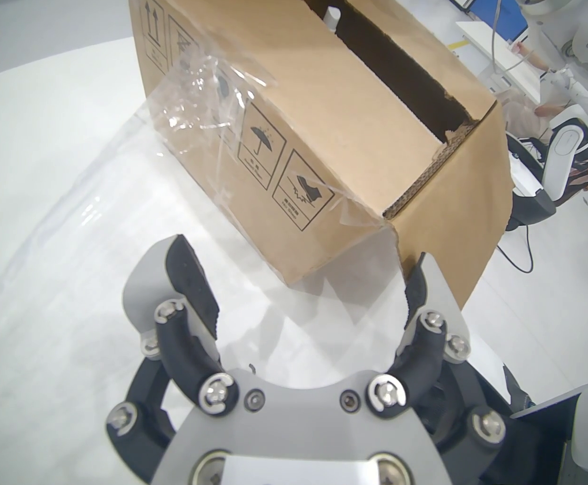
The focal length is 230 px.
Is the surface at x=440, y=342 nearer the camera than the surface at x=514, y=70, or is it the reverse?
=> The surface at x=440, y=342 sits closer.
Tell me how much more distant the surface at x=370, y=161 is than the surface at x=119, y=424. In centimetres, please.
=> Around 6.2 centimetres, I think.
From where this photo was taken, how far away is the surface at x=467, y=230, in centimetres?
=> It's about 16.7 centimetres away.
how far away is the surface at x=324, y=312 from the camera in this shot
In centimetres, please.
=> Depth: 25.1 centimetres.
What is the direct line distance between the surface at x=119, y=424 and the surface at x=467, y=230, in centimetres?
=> 22.2 centimetres or so.
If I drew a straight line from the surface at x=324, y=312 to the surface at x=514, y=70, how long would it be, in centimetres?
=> ~178.7 centimetres
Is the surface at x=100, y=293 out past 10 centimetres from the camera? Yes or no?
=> yes
